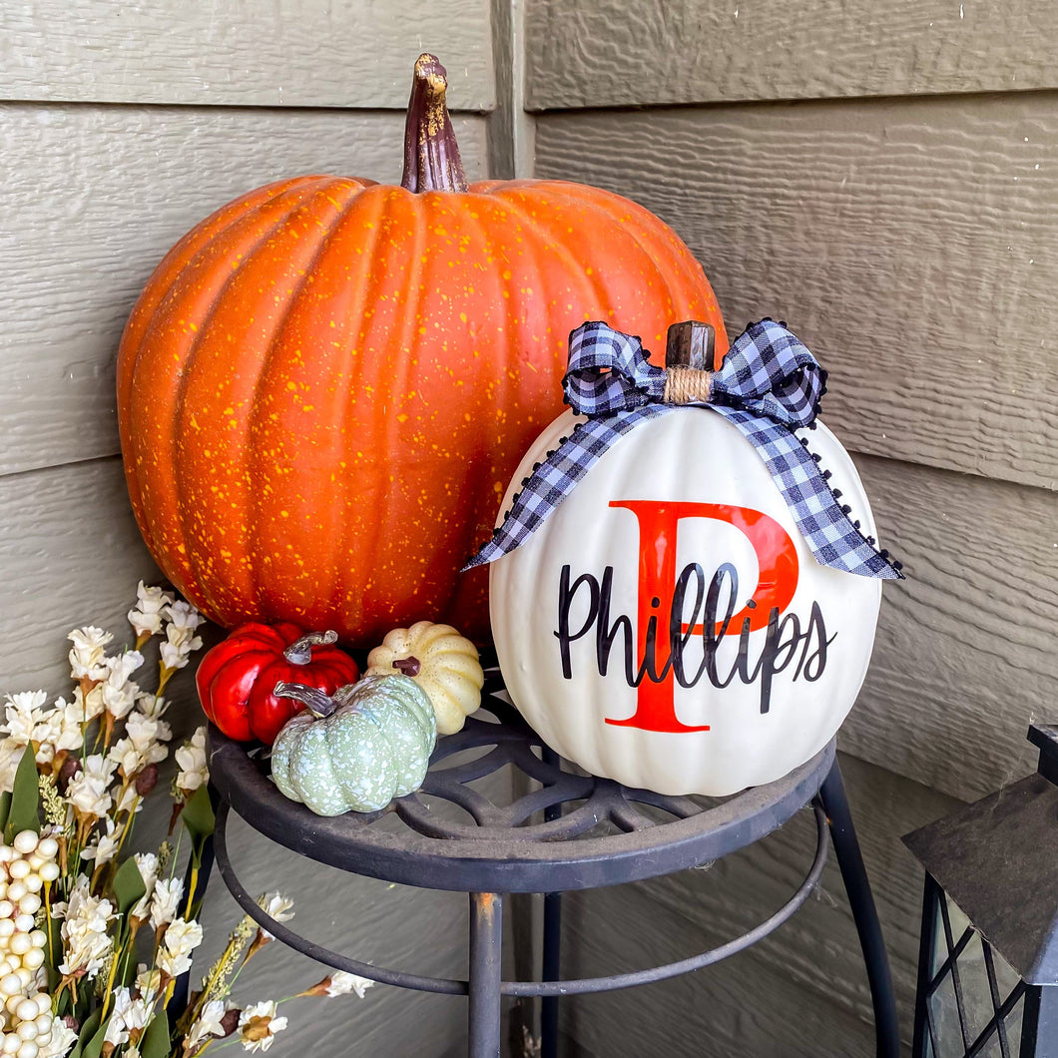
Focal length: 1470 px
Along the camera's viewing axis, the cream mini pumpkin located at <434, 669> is 86.1 centimetres out.
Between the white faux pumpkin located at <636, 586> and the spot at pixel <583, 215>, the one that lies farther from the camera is the spot at pixel <583, 215>.
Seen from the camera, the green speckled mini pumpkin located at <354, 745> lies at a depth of 76.4 centimetres.
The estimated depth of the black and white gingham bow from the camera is 77.4 centimetres.
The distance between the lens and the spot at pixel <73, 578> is 98.4 centimetres.
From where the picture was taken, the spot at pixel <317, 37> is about 102.6 centimetres away.
